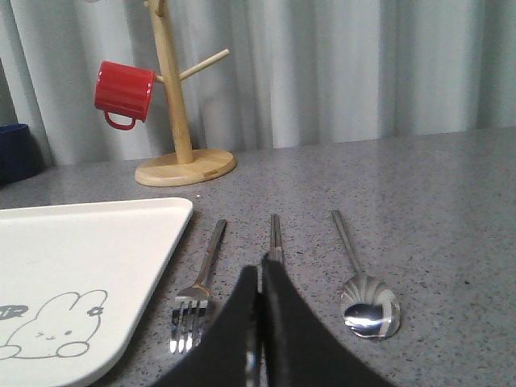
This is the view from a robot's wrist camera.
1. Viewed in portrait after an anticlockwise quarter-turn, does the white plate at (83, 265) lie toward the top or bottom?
bottom
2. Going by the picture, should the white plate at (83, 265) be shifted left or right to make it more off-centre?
left
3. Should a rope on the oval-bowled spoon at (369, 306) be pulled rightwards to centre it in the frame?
no
